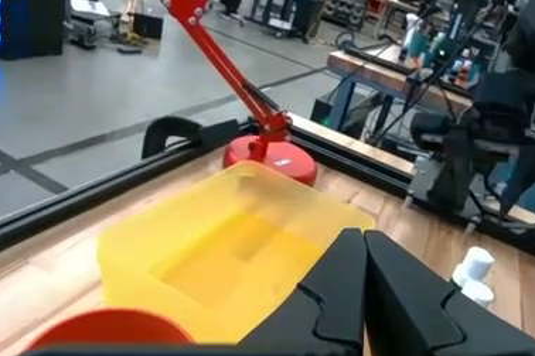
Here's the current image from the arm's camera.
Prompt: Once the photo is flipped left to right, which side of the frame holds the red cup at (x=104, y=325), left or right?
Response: Right

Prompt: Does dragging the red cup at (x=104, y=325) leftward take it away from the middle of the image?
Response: Yes

